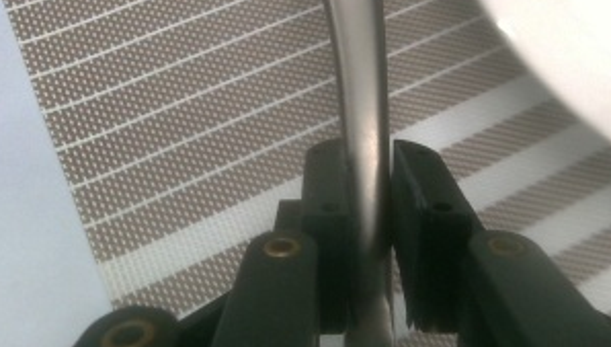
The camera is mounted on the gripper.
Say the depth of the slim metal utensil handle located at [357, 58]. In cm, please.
10.0
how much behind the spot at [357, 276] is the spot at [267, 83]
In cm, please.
5.4
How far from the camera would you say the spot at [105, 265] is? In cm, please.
13.4
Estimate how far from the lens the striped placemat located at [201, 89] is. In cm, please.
14.2
